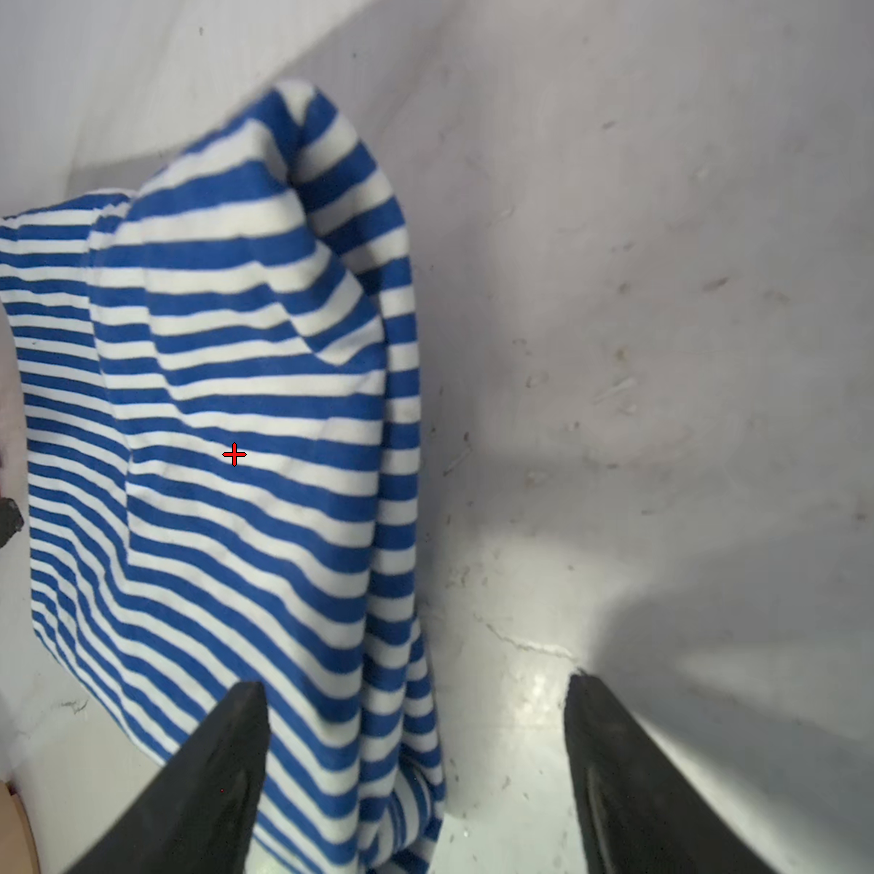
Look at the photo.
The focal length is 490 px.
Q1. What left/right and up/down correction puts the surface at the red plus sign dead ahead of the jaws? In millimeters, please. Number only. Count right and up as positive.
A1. -42, +27

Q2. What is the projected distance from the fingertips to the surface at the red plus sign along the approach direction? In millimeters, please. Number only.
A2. 43

